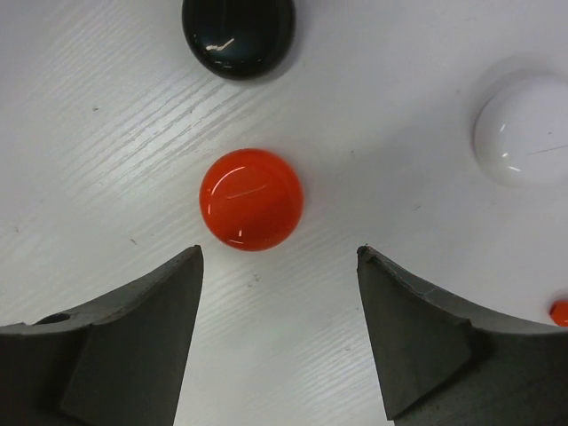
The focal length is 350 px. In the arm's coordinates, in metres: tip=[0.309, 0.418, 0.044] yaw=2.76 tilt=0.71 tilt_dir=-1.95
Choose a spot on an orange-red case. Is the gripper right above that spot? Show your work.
Orange-red case: at (251, 199)
Spot straight below the gripper: (280, 243)
Error right in the picture ≈ -0.014 m
Error up in the picture ≈ 0.021 m
Picture right, in the arm's axes = (cos(yaw), sin(yaw)) = (cos(2.76), sin(2.76)) = (-0.928, 0.372)
Picture up, in the arm's axes = (-sin(yaw), cos(yaw)) = (-0.372, -0.928)
Move = error right × picture right + error up × picture up = -0.014 × (-0.928, 0.372) + 0.021 × (-0.372, -0.928) = (0.005, -0.025) m
Target = tip + move = (0.309, 0.418) + (0.005, -0.025) = (0.314, 0.393) m
Length of the move = √(0.005² + (-0.025)²) = 0.025 m
Lined up (within 0.02 m)? 0.025 ≥ 0.02, so no
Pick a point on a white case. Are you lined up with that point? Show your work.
White case: at (524, 129)
Spot straight below the gripper: (280, 243)
Error right in the picture ≈ 0.106 m
Error up in the picture ≈ 0.053 m
Picture right, in the arm's axes = (cos(yaw), sin(yaw)) = (cos(2.76), sin(2.76)) = (-0.928, 0.372)
Picture up, in the arm's axes = (-sin(yaw), cos(yaw)) = (-0.372, -0.928)
Move = error right × picture right + error up × picture up = 0.106 × (-0.928, 0.372) + 0.053 × (-0.372, -0.928) = (-0.118, -0.010) m
Target = tip + move = (0.309, 0.418) + (-0.118, -0.010) = (0.191, 0.408) m
Length of the move = √((-0.118)² + (-0.010)²) = 0.118 m
Lined up (within 0.02 m)? 0.118 ≥ 0.02, so no
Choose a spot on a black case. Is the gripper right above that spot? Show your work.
Black case: at (238, 31)
Spot straight below the gripper: (280, 243)
Error right in the picture ≈ -0.018 m
Error up in the picture ≈ 0.092 m
Picture right, in the arm's axes = (cos(yaw), sin(yaw)) = (cos(2.76), sin(2.76)) = (-0.928, 0.372)
Picture up, in the arm's axes = (-sin(yaw), cos(yaw)) = (-0.372, -0.928)
Move = error right × picture right + error up × picture up = -0.018 × (-0.928, 0.372) + 0.092 × (-0.372, -0.928) = (-0.018, -0.092) m
Target = tip + move = (0.309, 0.418) + (-0.018, -0.092) = (0.291, 0.326) m
Length of the move = √((-0.018)² + (-0.092)²) = 0.094 m
Lined up (within 0.02 m)? 0.094 ≥ 0.02, so no
